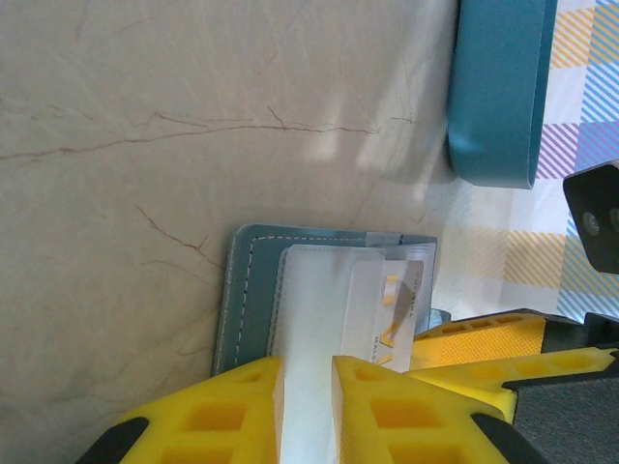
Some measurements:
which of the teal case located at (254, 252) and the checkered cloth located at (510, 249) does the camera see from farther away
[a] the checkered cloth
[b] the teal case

[a]

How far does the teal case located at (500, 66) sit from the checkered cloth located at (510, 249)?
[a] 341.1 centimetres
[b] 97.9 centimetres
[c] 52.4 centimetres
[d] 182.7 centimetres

[c]

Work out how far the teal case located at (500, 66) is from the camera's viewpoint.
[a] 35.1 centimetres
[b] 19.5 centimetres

[b]

